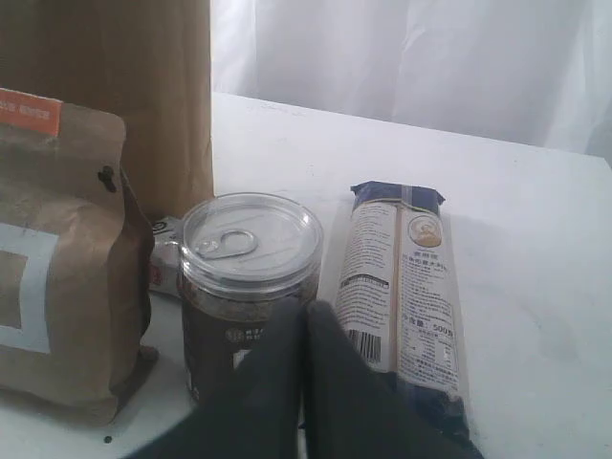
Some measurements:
Comparing the point at <155, 209> and the point at <474, 385>, the smaller distance from the camera belongs to the point at <474, 385>.
Of the point at <538, 347> and the point at <469, 25>, the one in front from the camera's view is the point at <538, 347>.
Of the point at <459, 343> and the point at <35, 363>, the camera is closer to the point at <35, 363>.
